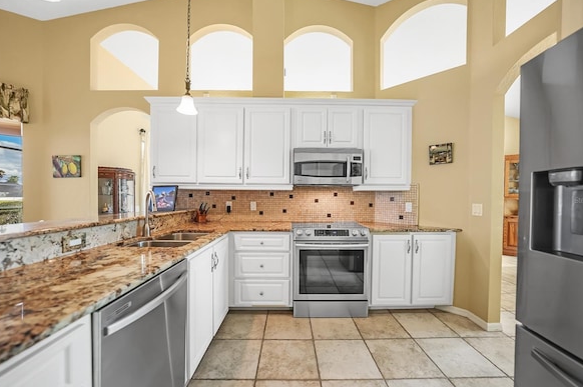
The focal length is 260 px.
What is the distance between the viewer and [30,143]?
11.3 feet

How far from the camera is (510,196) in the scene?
5564mm

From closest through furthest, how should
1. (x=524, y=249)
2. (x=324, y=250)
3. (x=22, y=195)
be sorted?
(x=524, y=249)
(x=324, y=250)
(x=22, y=195)

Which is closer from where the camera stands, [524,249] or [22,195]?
[524,249]

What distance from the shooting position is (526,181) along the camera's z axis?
1.11 m

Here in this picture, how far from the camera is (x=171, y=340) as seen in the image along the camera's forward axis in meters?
1.39

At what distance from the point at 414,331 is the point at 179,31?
14.5 ft

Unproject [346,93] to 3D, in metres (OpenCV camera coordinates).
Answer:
(0.72, -1.32, 3.54)

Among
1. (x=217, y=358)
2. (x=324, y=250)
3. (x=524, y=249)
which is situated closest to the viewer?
(x=524, y=249)

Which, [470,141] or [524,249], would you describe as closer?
[524,249]

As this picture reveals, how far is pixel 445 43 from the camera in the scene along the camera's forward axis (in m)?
3.28

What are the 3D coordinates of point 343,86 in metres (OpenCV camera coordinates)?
(0.81, -1.69, 4.23)

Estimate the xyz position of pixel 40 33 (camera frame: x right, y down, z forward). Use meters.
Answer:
(-3.33, -2.12, 3.53)

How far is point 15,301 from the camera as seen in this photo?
84 cm

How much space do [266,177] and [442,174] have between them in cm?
197

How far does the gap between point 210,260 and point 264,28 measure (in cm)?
289

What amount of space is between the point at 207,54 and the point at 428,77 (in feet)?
9.97

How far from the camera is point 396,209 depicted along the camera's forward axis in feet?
10.9

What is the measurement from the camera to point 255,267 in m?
2.76

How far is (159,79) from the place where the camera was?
347 centimetres

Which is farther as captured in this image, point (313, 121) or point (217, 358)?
point (313, 121)

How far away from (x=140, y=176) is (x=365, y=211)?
5522mm

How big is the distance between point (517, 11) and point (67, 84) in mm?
5232
